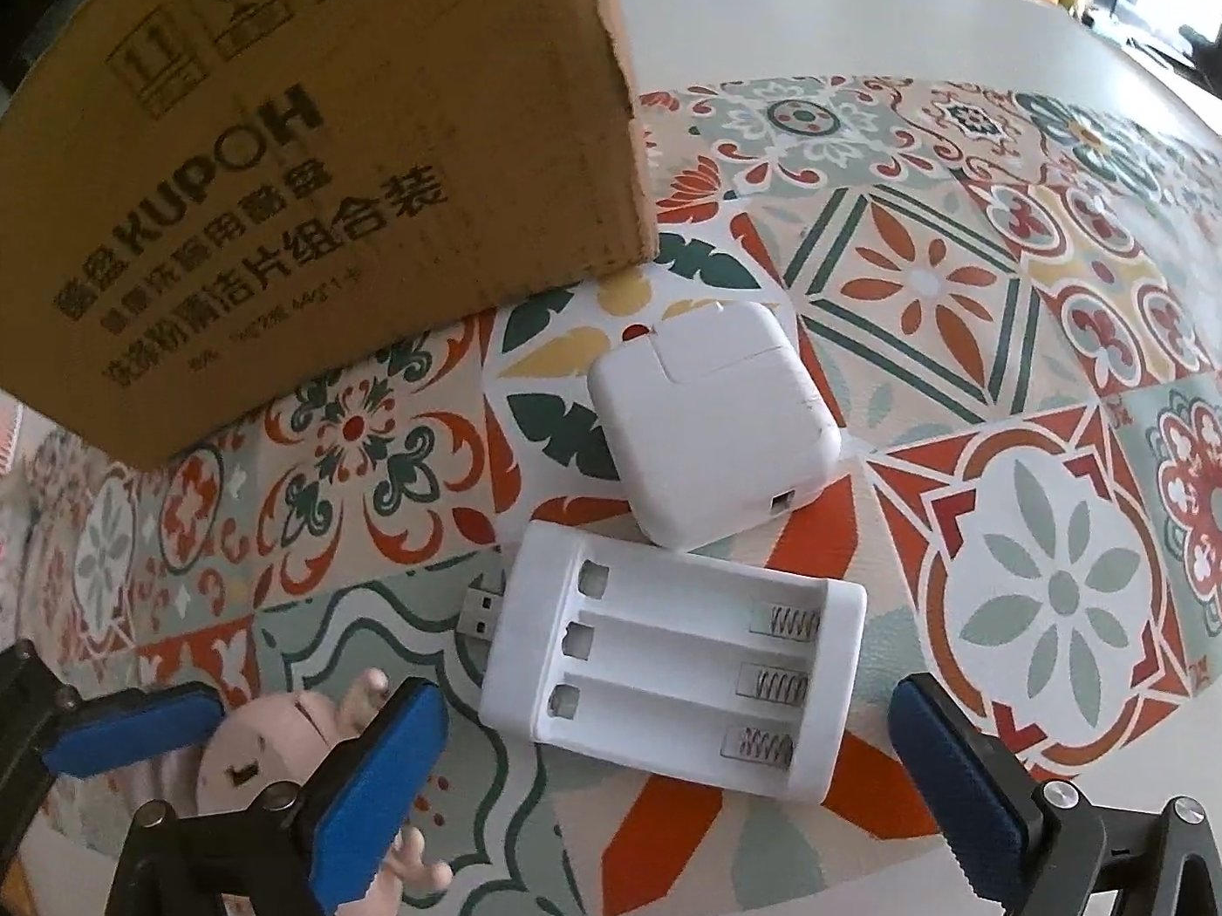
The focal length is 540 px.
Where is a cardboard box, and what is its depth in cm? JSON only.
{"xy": [285, 152], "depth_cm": 7.0}
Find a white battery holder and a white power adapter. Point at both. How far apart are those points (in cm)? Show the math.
White battery holder: pixel (692, 667), depth: about 11.0 cm
White power adapter: pixel (721, 432), depth: about 10.1 cm
Offset across the image: about 4.8 cm
Depth offset = 11.0 - 10.1 = 0.9 cm
Total distance = sqrt(offset across the image^2 + depth offset^2) = sqrt(4.8^2 + 0.9^2) = 4.9 cm
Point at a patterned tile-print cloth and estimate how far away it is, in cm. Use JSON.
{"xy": [1080, 357], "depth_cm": 12.8}
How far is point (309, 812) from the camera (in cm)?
6.1
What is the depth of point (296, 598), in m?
0.13
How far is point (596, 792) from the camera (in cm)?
11.1
